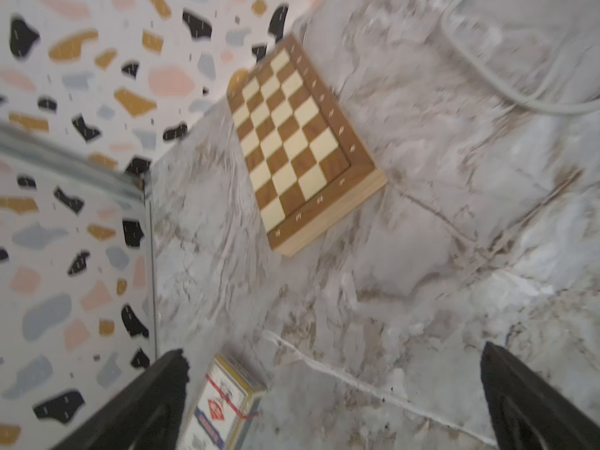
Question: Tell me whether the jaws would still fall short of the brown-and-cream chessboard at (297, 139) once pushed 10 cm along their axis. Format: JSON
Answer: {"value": true}

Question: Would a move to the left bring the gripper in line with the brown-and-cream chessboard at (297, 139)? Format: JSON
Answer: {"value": true}

